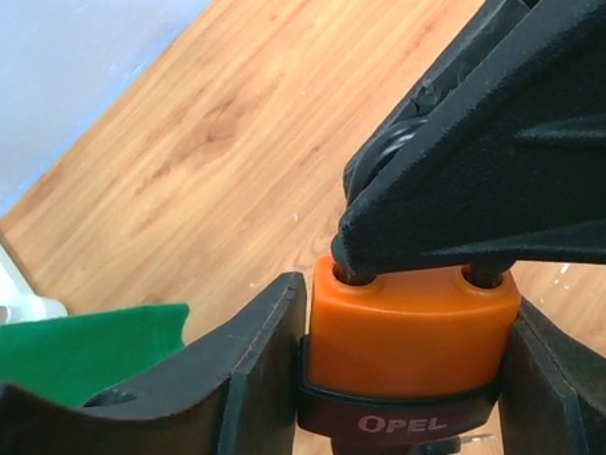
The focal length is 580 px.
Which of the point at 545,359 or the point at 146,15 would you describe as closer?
the point at 545,359

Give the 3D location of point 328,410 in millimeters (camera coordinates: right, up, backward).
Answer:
(6, -38, -121)

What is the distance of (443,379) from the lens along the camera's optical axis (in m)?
0.117

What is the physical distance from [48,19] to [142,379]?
59.1cm

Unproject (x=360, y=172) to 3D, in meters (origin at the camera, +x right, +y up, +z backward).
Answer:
(0.010, 0.009, -0.097)

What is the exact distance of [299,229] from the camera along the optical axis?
0.474m

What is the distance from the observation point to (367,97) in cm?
49.3

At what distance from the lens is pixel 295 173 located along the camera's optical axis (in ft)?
1.639

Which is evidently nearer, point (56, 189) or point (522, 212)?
point (522, 212)

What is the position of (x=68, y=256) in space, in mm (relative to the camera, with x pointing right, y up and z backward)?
(-218, -27, -597)

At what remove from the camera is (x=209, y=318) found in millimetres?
483

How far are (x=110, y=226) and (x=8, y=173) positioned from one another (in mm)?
153

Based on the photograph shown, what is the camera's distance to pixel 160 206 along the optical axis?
564mm

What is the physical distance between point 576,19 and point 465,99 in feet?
0.059

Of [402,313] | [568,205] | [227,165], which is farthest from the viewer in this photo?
[227,165]

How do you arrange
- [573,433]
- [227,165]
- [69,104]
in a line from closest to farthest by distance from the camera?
[573,433], [227,165], [69,104]

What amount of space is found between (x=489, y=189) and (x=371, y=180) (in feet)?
0.065

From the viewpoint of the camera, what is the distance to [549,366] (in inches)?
3.33

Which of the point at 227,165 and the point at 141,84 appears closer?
the point at 227,165

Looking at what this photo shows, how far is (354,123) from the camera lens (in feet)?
1.608

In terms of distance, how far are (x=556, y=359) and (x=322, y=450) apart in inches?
12.98

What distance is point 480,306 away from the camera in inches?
4.31

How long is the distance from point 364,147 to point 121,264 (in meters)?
0.492
